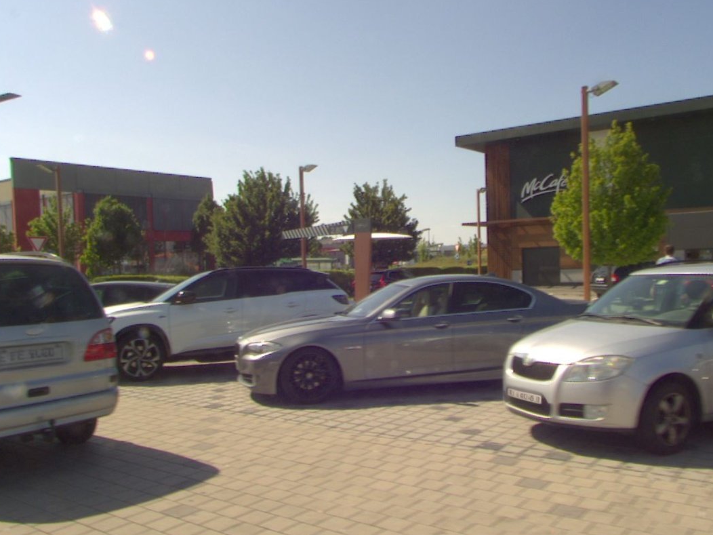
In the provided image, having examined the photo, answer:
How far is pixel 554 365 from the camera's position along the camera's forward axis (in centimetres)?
554

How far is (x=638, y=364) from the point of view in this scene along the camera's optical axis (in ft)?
17.1

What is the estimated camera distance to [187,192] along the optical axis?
76180mm

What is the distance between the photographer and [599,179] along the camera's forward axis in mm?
18149

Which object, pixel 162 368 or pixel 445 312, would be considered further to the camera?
pixel 162 368

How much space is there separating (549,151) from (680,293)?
1378 inches

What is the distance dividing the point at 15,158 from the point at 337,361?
61.8 m

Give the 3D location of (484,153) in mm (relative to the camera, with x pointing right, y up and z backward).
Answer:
(8150, 7002, -42942)

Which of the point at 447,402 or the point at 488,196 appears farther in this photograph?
the point at 488,196

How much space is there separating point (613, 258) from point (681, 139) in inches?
860

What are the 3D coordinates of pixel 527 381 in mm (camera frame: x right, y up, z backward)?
(1469, -942, -5715)

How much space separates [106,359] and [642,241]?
15419mm

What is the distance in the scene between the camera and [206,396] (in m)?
8.46

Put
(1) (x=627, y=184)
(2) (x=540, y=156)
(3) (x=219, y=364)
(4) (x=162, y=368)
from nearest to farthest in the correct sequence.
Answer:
(4) (x=162, y=368) < (3) (x=219, y=364) < (1) (x=627, y=184) < (2) (x=540, y=156)

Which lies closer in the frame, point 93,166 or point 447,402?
point 447,402

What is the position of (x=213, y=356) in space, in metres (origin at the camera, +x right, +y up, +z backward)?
(-2.22, -1.32, -10.25)

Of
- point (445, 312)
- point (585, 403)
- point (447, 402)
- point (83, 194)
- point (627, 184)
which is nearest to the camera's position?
point (585, 403)

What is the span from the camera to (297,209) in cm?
3348

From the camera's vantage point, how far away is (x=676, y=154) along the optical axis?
36.3 metres

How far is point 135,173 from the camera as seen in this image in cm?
7053

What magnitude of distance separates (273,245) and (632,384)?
2754 cm

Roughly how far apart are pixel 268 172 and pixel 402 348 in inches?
1003

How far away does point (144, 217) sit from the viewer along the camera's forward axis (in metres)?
71.4
